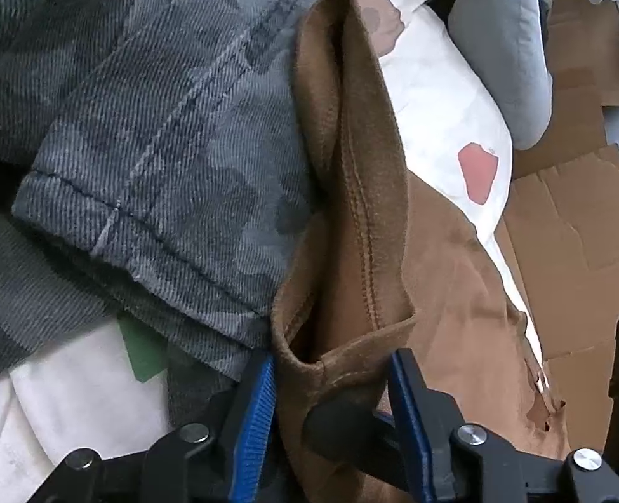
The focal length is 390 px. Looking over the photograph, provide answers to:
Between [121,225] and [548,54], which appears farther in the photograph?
[548,54]

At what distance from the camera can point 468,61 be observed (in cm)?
31.3

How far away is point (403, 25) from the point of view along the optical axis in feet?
0.862

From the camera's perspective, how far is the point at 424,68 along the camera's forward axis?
0.890ft

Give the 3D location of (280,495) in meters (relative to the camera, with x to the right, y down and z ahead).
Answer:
(-0.012, 0.095, 0.130)

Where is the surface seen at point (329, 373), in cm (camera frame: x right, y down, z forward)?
(0.6, 3.6, 11.1)

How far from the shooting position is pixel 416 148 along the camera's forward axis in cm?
26.0

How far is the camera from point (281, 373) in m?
0.115

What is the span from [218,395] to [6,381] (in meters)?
0.067

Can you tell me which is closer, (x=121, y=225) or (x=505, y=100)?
(x=121, y=225)

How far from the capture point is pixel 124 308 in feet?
0.362

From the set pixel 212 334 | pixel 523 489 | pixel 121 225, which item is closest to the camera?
pixel 523 489

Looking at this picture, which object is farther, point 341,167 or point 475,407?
point 475,407

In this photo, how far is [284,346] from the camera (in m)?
0.116

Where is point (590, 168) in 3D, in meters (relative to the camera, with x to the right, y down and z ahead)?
(0.413, -0.127, 0.459)

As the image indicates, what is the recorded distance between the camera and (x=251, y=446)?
0.261ft

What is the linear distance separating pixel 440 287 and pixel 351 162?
143mm

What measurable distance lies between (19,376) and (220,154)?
0.090 metres

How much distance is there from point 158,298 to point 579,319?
61.0 centimetres

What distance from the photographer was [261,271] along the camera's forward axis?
0.124 meters

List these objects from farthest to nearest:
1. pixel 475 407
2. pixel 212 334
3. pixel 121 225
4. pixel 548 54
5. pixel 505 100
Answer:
pixel 548 54 > pixel 505 100 > pixel 475 407 > pixel 212 334 > pixel 121 225

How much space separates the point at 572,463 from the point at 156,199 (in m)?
0.117

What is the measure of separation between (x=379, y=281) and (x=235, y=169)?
0.057 m
